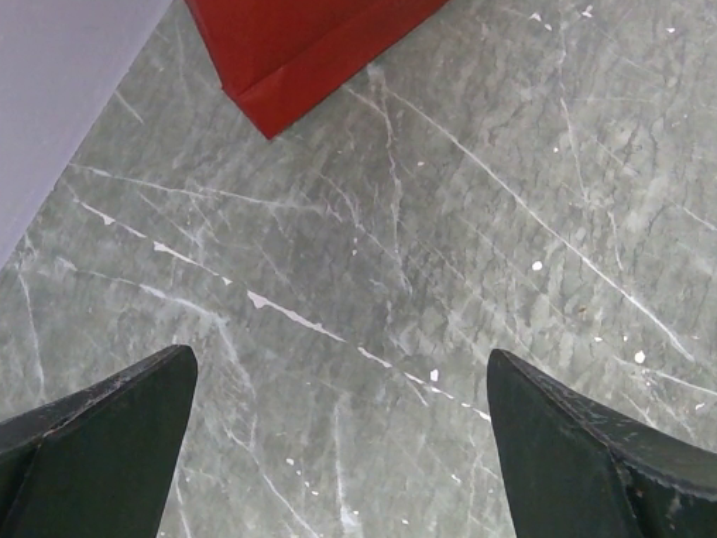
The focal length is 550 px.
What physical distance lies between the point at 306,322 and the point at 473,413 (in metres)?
0.15

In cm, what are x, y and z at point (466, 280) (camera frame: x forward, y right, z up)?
(42.5, 8.3, -0.9)

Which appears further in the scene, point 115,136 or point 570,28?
point 115,136

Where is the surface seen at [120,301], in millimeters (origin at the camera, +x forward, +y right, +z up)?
(510, -220, -30)

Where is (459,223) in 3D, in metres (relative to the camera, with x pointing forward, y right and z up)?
(0.442, 0.080, 0.035)

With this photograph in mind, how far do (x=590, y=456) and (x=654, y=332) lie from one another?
1.108 ft

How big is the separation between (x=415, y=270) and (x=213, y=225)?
19.5 cm

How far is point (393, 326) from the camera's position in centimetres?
42.9

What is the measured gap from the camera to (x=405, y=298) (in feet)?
1.42

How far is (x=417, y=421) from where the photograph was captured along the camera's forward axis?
1.314ft

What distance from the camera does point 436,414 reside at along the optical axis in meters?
0.40

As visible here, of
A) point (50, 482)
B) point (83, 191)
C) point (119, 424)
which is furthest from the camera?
point (83, 191)

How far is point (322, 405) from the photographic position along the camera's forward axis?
424 mm

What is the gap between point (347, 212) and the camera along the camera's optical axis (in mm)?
473

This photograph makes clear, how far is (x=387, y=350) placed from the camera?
42.4cm

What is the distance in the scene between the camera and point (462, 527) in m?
0.37

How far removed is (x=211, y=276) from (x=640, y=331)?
34.7 cm

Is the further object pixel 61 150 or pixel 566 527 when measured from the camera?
pixel 61 150

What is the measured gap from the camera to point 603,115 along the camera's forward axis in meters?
0.44

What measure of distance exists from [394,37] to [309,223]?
0.609 ft

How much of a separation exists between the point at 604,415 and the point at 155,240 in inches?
19.22

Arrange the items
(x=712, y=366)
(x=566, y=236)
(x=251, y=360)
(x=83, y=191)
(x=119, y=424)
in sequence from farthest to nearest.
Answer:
(x=83, y=191) → (x=251, y=360) → (x=566, y=236) → (x=712, y=366) → (x=119, y=424)

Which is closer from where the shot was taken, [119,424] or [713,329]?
[119,424]
